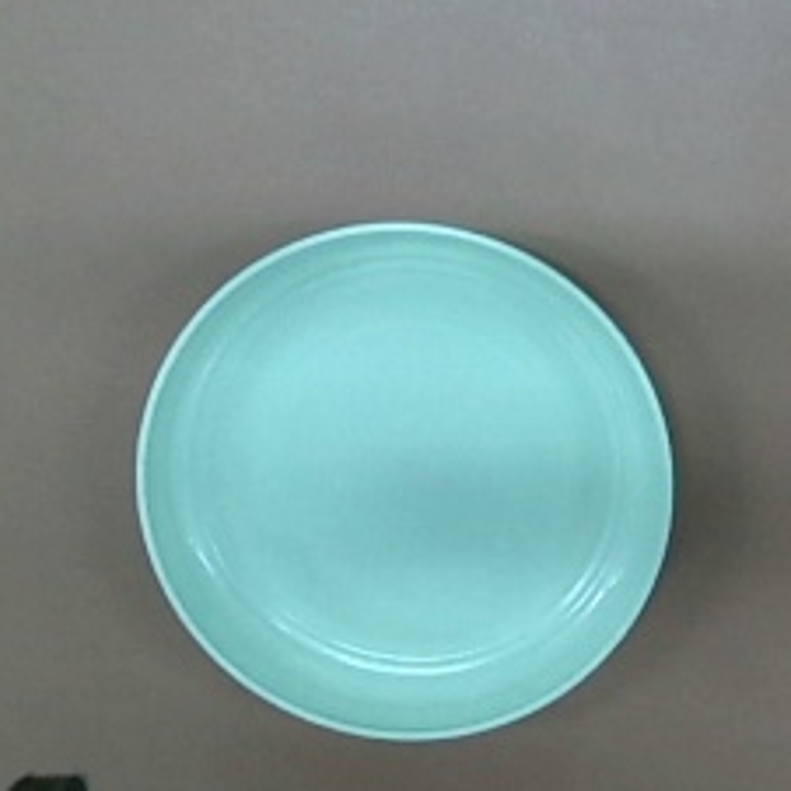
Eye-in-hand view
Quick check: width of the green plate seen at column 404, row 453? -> I'd estimate 19.6 centimeters.
